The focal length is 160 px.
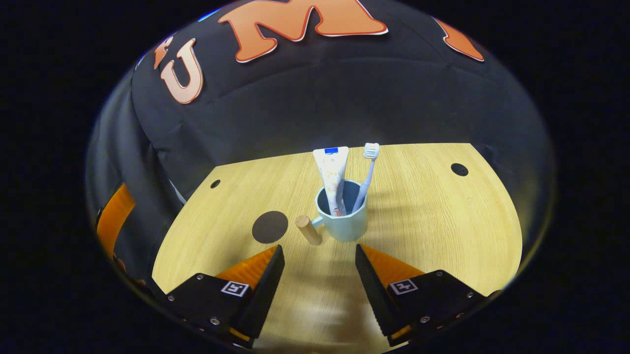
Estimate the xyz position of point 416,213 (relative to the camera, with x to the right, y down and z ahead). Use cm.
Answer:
(19.9, 4.5, 26.3)

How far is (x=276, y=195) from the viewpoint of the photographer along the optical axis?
1.352 feet

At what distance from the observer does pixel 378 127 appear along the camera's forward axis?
394 millimetres

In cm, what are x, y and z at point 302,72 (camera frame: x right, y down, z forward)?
(-2.4, -33.8, 29.6)

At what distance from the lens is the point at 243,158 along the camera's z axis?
1.995ft

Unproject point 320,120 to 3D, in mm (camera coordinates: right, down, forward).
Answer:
(24, -228, 412)

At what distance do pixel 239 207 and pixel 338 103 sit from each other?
41.4cm

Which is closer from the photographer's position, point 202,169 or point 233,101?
point 233,101

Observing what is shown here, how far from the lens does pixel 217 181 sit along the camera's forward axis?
22.48 inches

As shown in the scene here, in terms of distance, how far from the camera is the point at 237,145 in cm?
55.3

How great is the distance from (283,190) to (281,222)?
0.114 meters

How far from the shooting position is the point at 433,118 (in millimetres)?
315

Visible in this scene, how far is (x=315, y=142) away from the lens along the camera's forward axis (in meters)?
0.481

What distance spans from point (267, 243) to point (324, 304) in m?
0.178

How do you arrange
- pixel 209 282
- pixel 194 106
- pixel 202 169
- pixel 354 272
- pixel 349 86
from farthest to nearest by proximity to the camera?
pixel 202 169, pixel 194 106, pixel 349 86, pixel 354 272, pixel 209 282

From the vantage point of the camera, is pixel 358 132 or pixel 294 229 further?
pixel 358 132

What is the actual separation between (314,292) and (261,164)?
1.587 ft

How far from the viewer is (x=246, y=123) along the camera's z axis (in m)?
0.460

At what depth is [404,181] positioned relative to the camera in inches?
12.80

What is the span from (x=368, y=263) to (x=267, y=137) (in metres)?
0.512

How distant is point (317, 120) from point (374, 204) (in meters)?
0.300

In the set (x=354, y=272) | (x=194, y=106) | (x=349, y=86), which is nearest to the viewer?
(x=354, y=272)

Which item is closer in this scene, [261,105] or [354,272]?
[354,272]
